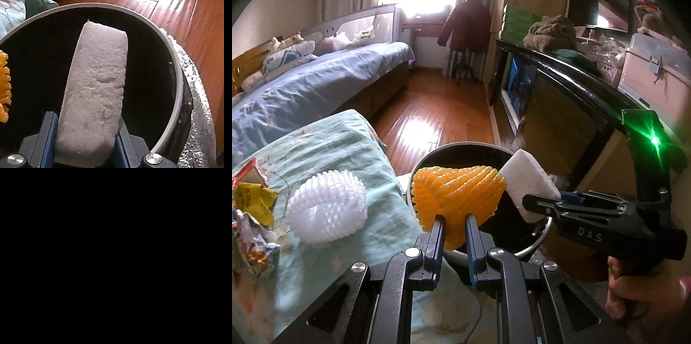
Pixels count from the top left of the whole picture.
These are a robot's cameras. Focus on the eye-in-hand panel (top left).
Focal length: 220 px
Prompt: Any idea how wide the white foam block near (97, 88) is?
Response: 3 cm

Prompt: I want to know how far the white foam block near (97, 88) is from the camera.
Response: 11 cm

